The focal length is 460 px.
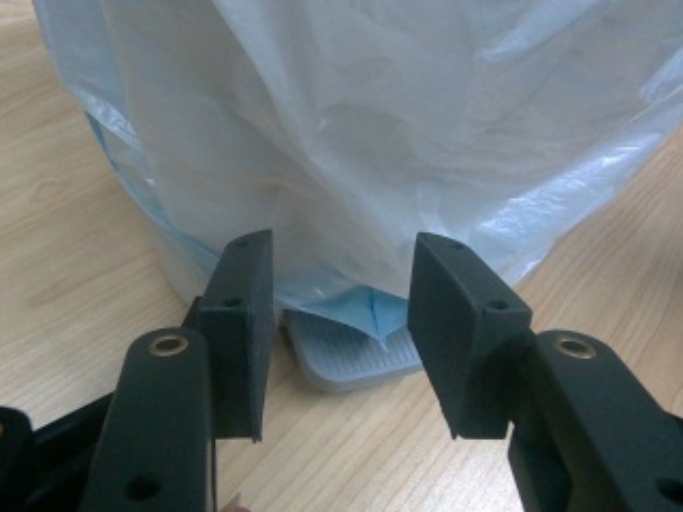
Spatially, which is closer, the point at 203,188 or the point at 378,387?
the point at 203,188

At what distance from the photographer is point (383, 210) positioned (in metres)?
0.11

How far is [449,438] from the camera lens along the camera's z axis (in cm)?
20.3

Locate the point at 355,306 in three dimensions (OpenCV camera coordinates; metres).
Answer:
(0.004, 0.017, 0.155)

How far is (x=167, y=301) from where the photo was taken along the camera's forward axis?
20.8cm

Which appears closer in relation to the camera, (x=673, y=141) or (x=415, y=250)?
(x=415, y=250)

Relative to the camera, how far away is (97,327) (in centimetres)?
19.4

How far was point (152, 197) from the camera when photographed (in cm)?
13.5

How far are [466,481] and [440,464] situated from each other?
1.2 cm

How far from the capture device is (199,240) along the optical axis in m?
0.13

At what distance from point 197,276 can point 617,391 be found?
141 mm

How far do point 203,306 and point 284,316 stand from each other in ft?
0.37

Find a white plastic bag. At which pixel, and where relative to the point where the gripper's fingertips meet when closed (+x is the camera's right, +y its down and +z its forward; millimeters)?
(383, 129), offset (8, -30, -31)

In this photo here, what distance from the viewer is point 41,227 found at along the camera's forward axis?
0.709 feet

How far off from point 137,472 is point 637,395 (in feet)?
0.21

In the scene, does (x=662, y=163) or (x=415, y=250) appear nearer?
(x=415, y=250)

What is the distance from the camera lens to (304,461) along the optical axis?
0.18m

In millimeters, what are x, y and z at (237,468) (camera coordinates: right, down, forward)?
(-40, 82, 175)

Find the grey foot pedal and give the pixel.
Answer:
[344,357]
